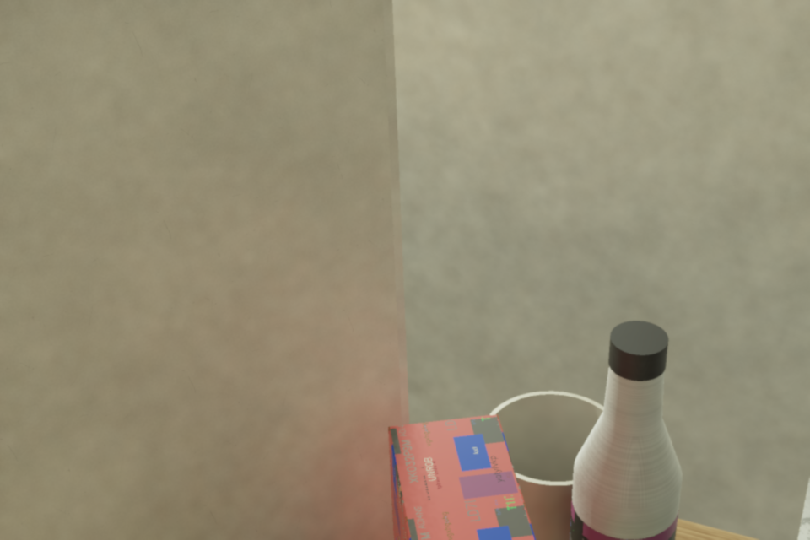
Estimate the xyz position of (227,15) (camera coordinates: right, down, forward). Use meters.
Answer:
(-0.077, -0.110, 0.549)

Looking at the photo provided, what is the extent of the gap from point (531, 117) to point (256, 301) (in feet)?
1.70

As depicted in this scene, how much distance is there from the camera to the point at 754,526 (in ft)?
4.05

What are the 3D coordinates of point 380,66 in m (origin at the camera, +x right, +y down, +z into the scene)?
(-0.011, -0.097, 0.605)

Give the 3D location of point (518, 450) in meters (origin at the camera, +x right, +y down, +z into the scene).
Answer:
(0.077, 0.122, 0.858)

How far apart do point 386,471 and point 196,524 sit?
12.0 centimetres

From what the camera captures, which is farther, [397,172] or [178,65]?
[397,172]

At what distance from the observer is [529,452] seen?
86.2 cm

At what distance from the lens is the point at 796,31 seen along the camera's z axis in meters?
0.96

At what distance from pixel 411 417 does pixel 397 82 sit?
15.21 inches

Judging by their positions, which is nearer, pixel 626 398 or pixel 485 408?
pixel 626 398

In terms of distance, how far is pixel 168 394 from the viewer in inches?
24.75

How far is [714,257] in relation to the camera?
1095 mm

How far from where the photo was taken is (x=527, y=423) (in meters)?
0.85

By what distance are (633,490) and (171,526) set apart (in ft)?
0.81

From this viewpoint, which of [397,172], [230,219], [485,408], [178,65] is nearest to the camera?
[178,65]

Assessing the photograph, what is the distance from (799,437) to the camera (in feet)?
3.80

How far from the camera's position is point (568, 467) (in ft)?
2.84

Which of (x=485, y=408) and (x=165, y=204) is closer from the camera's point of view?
(x=165, y=204)

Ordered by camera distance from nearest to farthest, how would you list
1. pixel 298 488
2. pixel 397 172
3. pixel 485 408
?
pixel 397 172, pixel 298 488, pixel 485 408

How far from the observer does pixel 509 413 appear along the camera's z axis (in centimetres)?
83.4

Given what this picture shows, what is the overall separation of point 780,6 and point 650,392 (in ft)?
1.39

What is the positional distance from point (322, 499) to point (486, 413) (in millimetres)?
586
